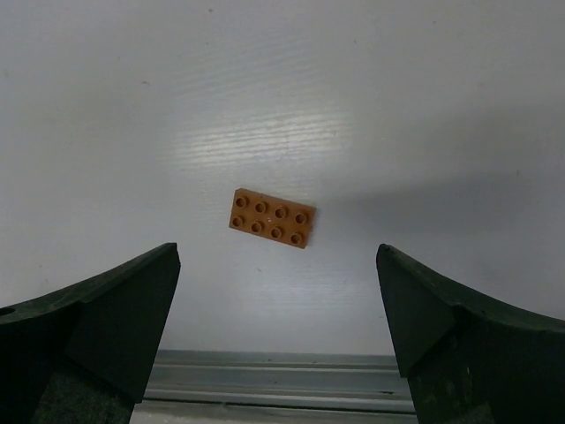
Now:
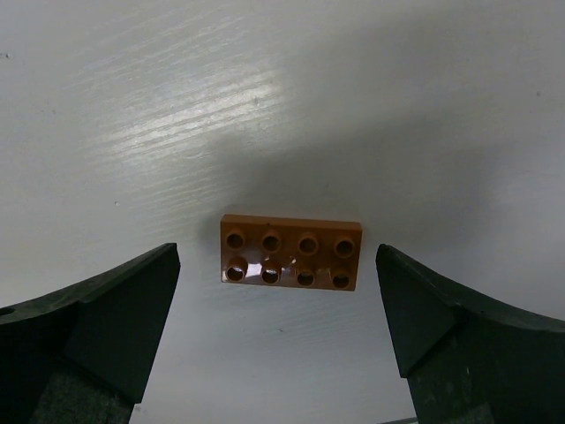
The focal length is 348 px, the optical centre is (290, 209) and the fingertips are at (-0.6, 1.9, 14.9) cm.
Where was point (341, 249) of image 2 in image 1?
[297, 219]
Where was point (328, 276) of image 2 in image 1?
[289, 235]
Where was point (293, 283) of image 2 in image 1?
[268, 235]
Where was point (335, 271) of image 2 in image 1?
[292, 232]
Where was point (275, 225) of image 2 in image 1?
[266, 198]
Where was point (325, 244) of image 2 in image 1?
[290, 215]
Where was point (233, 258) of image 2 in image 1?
[238, 213]
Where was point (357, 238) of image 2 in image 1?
[309, 214]
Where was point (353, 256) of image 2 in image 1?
[304, 225]
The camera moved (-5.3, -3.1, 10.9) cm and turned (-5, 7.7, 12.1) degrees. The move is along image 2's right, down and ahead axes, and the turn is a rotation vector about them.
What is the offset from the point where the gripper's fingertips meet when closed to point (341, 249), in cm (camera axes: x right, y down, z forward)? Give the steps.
Same point in image 1: (297, 219)
Lens distortion: small
Without the rotation = (297, 219) rotated by (5, -7.7, -12.1) degrees = (249, 192)
Shift in x = 249 - 341 = -92 px
Pixels from centre = 249 - 290 = -41 px
Depth = (focal length · move right - pixels from centre · move ahead) / shift = (348 · (-5.3) - (-41) · 10.9) / (-92) = (-1844.4 - (-446.9)) / (-92) = -1397.5 / (-92) = 15.2 cm
Right of the camera = (x - centre x) · depth / focal length = (341 - 290) · 15.2 / 348 = 2.2 cm
Down from the camera = (y - centre y) · depth / focal length = (249 - 209) · 15.2 / 348 = 1.7 cm
Offset = (right, down, depth) - fingertips = (2.2, 1.7, 15.2) - (-0.6, 1.9, 14.9) = (2.8, -0.2, 0.3) cm
Between the fingers? maybe
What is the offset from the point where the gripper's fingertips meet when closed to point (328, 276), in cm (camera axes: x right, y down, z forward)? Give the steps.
Same point in image 1: (289, 235)
Lens distortion: small
Without the rotation = (289, 235) rotated by (5, -7.7, -12.1) degrees = (245, 209)
Shift in x = 245 - 328 = -83 px
Pixels from centre = 245 - 290 = -45 px
Depth = (focal length · move right - pixels from centre · move ahead) / shift = (348 · (-5.3) - (-45) · 10.9) / (-83) = (-1844.4 - (-490.5)) / (-83) = -1353.9 / (-83) = 16.3 cm
Right of the camera = (x - centre x) · depth / focal length = (328 - 290) · 16.3 / 348 = 1.8 cm
Down from the camera = (y - centre y) · depth / focal length = (276 - 209) · 16.3 / 348 = 3.1 cm
Offset = (right, down, depth) - fingertips = (1.8, 3.1, 16.3) - (-0.6, 1.9, 14.9) = (2.4, 1.2, 1.4) cm
Between the fingers? no
